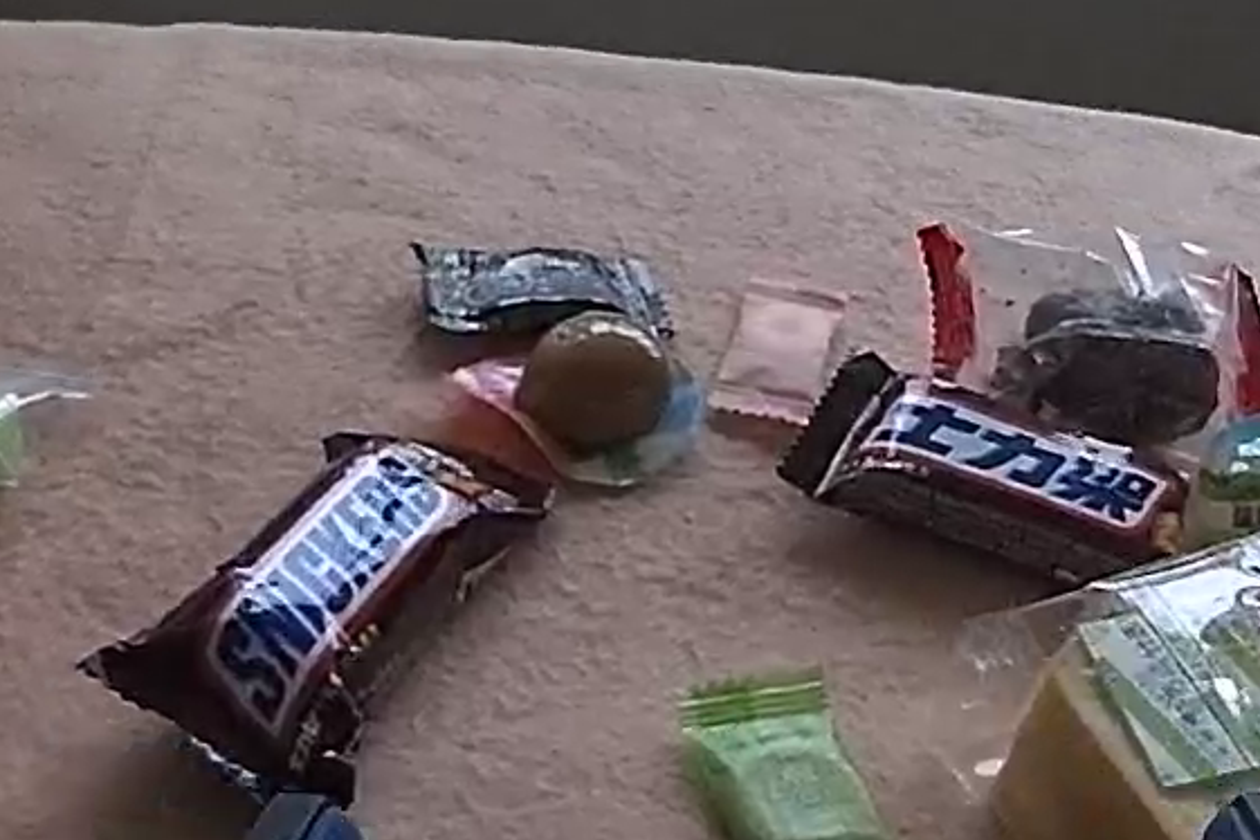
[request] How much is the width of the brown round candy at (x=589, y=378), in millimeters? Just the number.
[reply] 26
